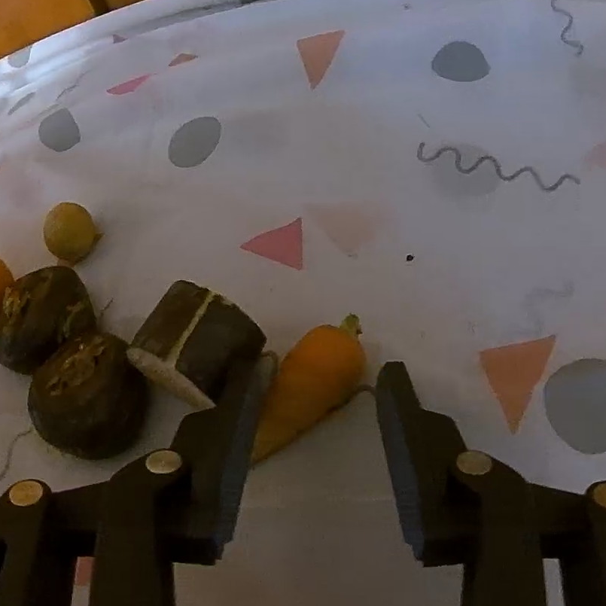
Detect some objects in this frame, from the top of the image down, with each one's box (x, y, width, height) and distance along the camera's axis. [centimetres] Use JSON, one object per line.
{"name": "small yellow-brown fruit", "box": [43, 202, 58, 62], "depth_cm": 17.9}
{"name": "dark green vegetable piece", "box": [129, 281, 137, 126], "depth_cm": 11.5}
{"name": "orange carrot", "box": [251, 315, 115, 148], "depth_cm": 12.0}
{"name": "dark brown round vegetable", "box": [28, 333, 122, 127], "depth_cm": 12.1}

